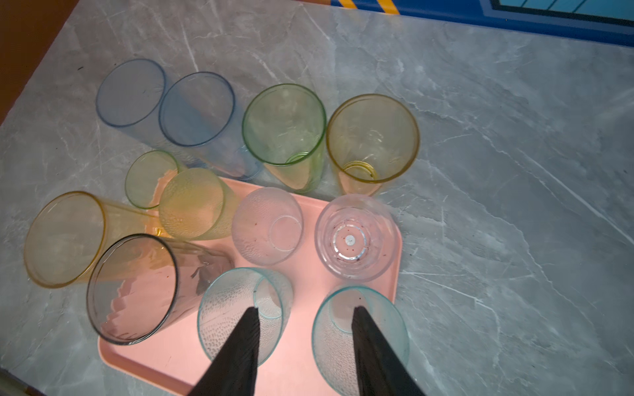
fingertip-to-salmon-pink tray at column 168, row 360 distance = 32.6 centimeters
